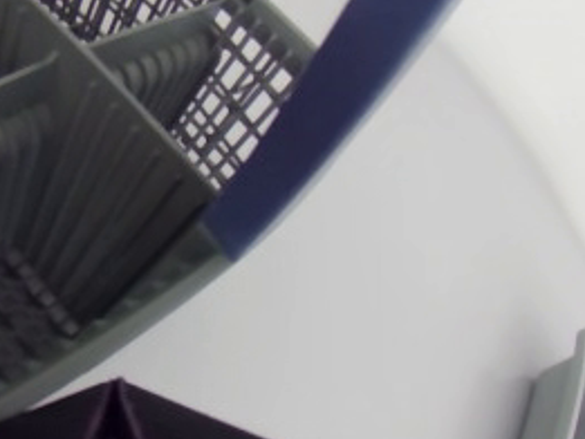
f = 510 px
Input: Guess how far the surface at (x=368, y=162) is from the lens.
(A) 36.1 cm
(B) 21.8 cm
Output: A
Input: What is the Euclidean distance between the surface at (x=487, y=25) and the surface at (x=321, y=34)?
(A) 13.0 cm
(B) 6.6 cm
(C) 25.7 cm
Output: C
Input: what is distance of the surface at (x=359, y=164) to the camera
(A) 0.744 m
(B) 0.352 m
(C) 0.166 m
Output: B
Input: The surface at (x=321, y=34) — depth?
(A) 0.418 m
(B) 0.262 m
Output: A
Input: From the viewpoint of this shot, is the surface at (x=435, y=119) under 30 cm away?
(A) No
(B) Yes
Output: A
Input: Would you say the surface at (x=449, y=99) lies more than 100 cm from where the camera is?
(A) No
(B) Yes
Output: A
